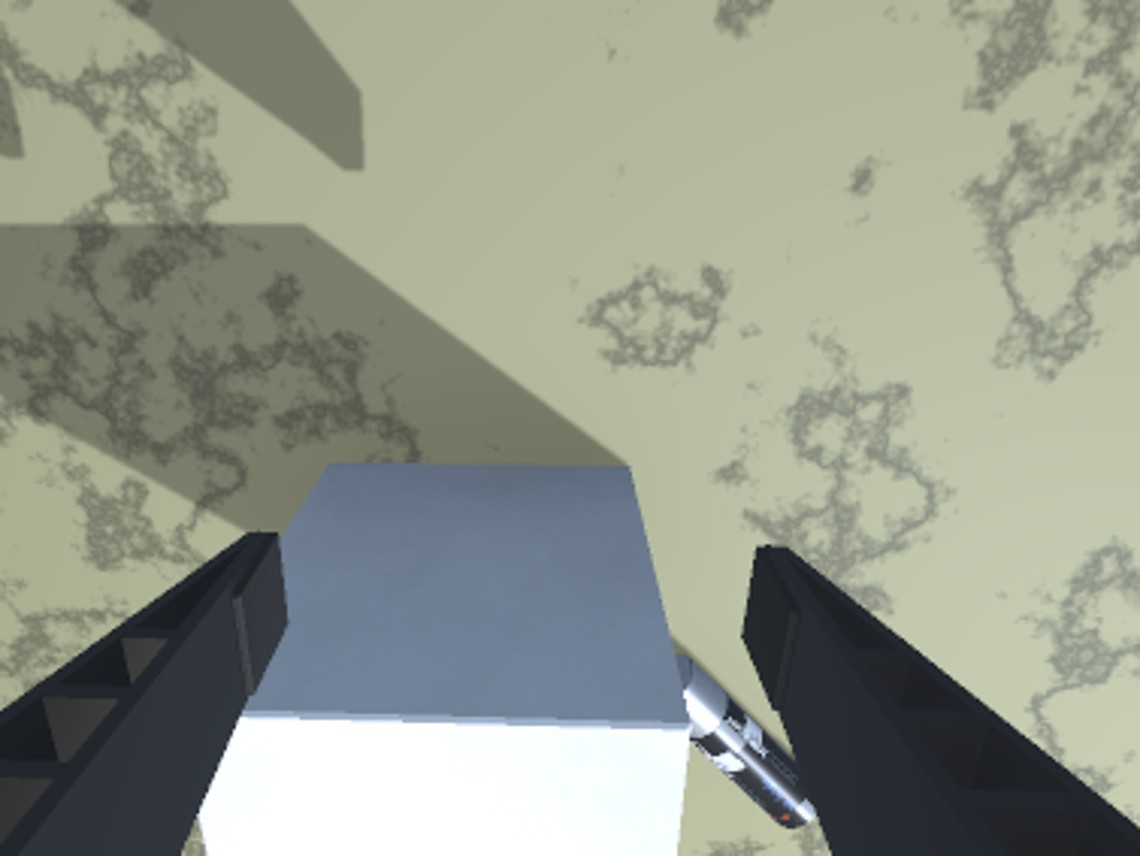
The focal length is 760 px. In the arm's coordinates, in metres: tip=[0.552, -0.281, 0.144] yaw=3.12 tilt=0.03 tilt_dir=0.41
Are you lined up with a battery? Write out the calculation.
Battery: pixel (745, 748)
Where the gripper would land: (528, 385)
Gap right in the picture ≈ 0.067 m
Gap up in the picture ≈ -0.106 m
Picture right, in the arm's axes = (cos(yaw), sin(yaw)) = (cos(3.12), sin(3.12)) = (-1.000, 0.022)
Picture up, in the arm's axes = (-sin(yaw), cos(yaw)) = (-0.022, -1.000)
Move = gap right × picture right + gap up × picture up = 0.067 × (-1.000, 0.022) + (-0.106) × (-0.022, -1.000) = (-0.065, 0.107) m
Target = tip + move = (0.552, -0.281) + (-0.065, 0.107) = (0.487, -0.174) m
Length of the move = √((-0.065)² + 0.107²) = 0.125 m
Lined up (within 0.02 m)? 0.125 ≥ 0.02, so no
